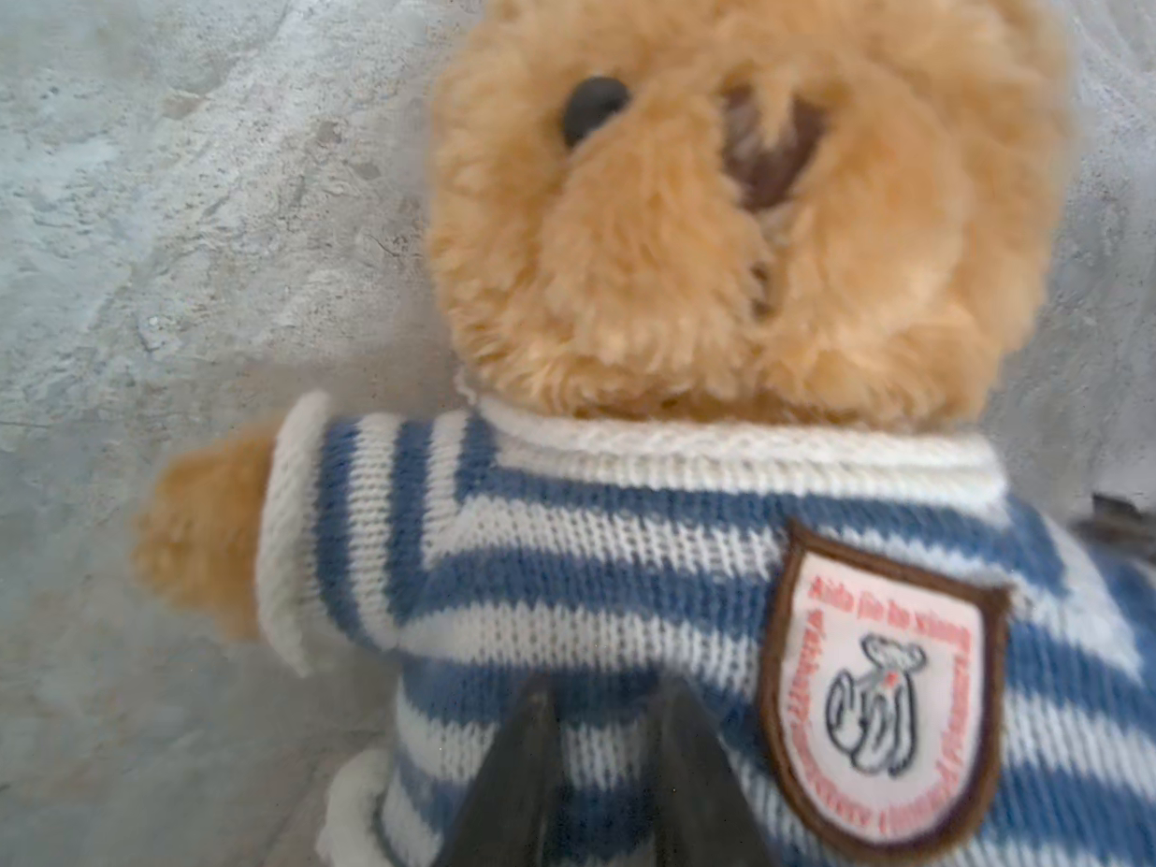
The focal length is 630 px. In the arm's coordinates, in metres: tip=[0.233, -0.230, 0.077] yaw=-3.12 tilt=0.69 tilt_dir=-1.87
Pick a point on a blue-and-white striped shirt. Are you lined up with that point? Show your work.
Blue-and-white striped shirt: at (610, 545)
Where the gripper would land if lowered vertically: (596, 709)
Gap right in the image ≈ 0.003 m
Gap up in the image ≈ 0.021 m
Image right, in the arm's axes = (cos(yaw), sin(yaw)) = (cos(-3.12), sin(-3.12)) = (-1.000, -0.022)
Image up, in the arm's axes = (-sin(yaw), cos(yaw)) = (0.022, -1.000)
Move = gap right · image right + gap up · image up = 0.003 · (-1.000, -0.022) + 0.021 · (0.022, -1.000) = (-0.003, -0.021) m
Target = tip + move = (0.233, -0.230) + (-0.003, -0.021) = (0.230, -0.251) m
Distance to move = √((-0.003)² + (-0.021)²) = 0.021 m
Lined up (within 0.02 m)? 0.021 ≥ 0.02, so no
